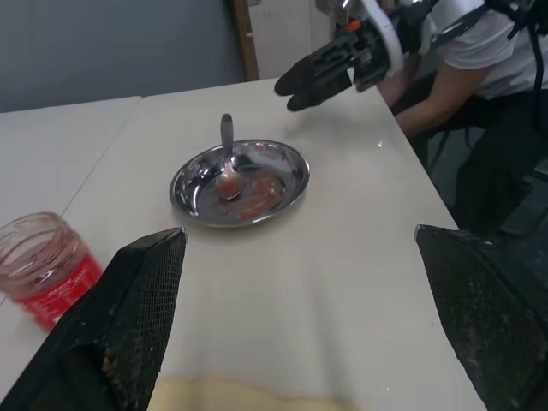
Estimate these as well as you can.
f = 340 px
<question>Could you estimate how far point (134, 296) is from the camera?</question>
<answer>6.5 centimeters</answer>
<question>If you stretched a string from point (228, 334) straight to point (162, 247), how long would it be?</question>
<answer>17.6 centimeters</answer>
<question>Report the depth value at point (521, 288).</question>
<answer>6.2 centimeters</answer>
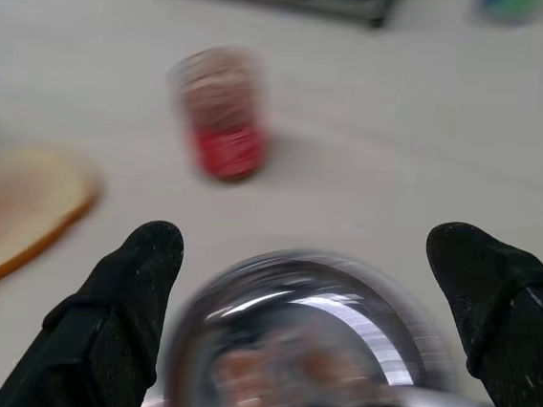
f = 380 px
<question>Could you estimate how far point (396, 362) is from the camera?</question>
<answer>18.9 centimeters</answer>
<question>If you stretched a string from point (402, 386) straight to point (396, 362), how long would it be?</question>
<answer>1.2 centimeters</answer>
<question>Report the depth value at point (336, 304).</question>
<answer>21.2 centimeters</answer>
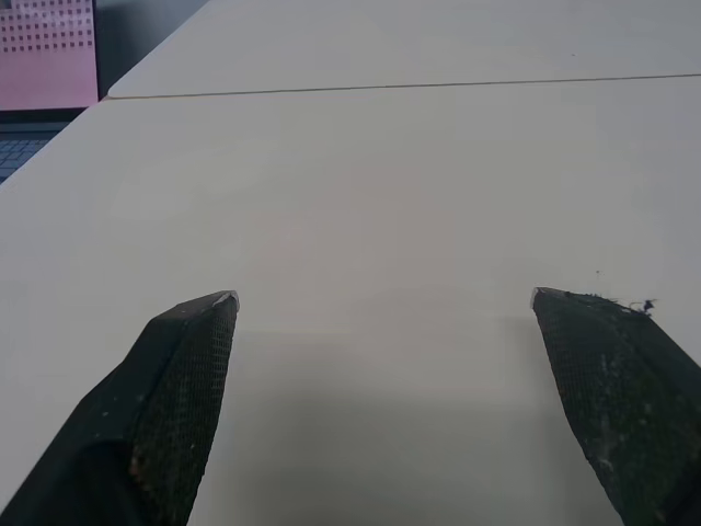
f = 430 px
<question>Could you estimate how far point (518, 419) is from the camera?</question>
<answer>9.5 centimeters</answer>
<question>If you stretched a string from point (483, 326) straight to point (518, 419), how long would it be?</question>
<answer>2.8 centimeters</answer>
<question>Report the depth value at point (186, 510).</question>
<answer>6.9 centimeters</answer>
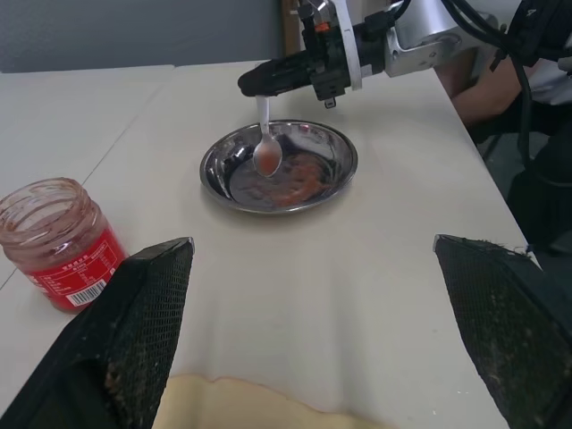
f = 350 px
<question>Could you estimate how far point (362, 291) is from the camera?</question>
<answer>23.7 centimeters</answer>
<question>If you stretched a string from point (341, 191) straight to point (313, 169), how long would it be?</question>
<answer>3.7 centimeters</answer>
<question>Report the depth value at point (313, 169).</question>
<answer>32.9 centimeters</answer>
